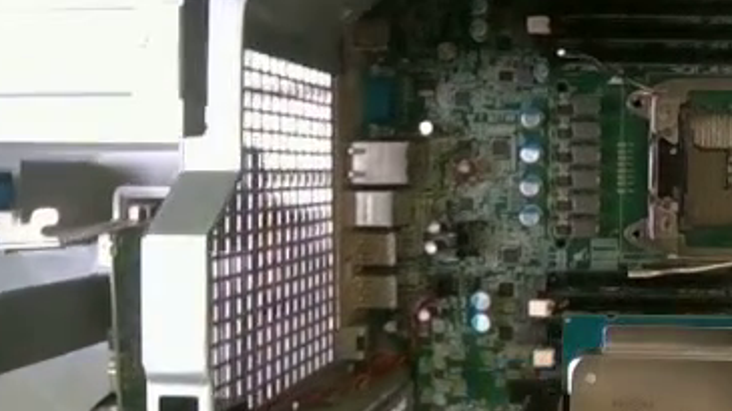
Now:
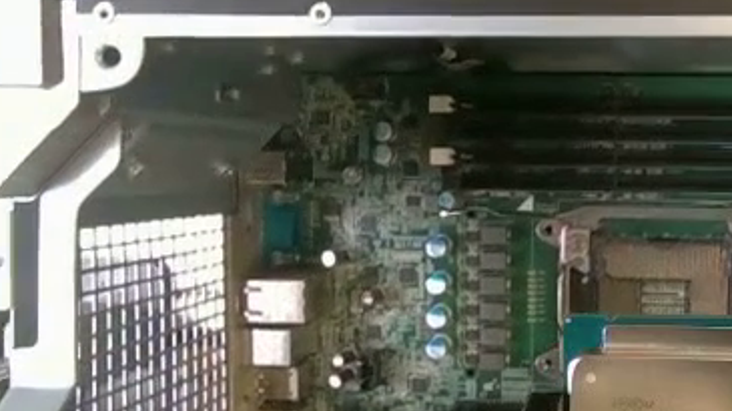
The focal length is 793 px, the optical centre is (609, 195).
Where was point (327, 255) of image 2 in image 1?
[425, 125]
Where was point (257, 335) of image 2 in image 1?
[360, 197]
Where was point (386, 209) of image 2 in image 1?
[479, 84]
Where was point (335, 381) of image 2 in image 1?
[431, 248]
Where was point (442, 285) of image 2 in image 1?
[535, 155]
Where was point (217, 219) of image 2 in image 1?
[327, 77]
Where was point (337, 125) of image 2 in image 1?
[432, 2]
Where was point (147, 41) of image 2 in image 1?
out of view
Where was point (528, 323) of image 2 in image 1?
[618, 194]
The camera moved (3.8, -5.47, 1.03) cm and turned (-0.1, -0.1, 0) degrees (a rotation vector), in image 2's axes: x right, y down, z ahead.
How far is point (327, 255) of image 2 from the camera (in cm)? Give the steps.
In image 1: (425, 125)
Lens distortion: small
With the camera's turn undone = (425, 125) rotated by (0.1, 0.1, 0) degrees = (426, 124)
Shift in y = 124 - 255 = -131 px
Pixels from centre = 124 - 195 = -71 px
Depth = (focal length * move down - pixels from centre * move ahead) / shift = (793 * (-5.47) - (-71) * 1.03) / (-131) = (-4337.71 - (-73.13)) / (-131) = -4264.58 / (-131) = 32.6 cm
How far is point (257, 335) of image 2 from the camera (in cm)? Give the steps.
In image 1: (360, 197)
Lens distortion: small
With the camera's turn undone = (360, 197) rotated by (0.1, 0.1, 0) degrees = (362, 196)
Shift in y = 196 - 335 = -139 px
Pixels from centre = 196 - 195 = 1 px
Depth = (focal length * move down - pixels from centre * move ahead) / shift = (793 * (-5.47) - 1 * 1.03) / (-139) = (-4337.71 - 1.03) / (-139) = -4338.74 / (-139) = 31.2 cm
